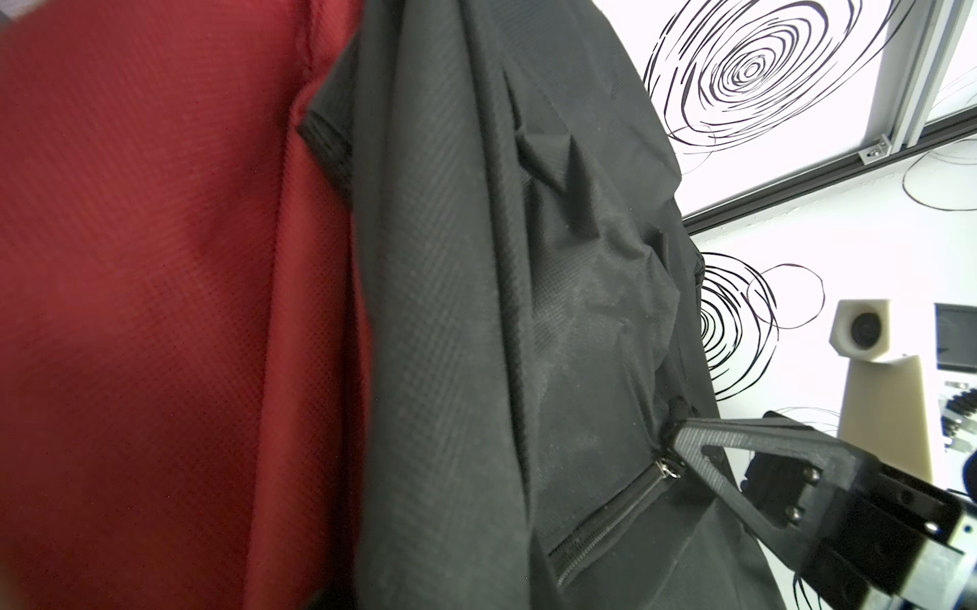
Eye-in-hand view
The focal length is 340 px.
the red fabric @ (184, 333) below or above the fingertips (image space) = above
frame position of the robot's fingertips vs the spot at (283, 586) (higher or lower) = higher
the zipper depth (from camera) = 0.135 m
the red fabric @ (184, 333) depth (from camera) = 0.061 m
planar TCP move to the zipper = right by 0.035 m; down by 0.053 m
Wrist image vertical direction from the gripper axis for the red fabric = up
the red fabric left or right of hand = left
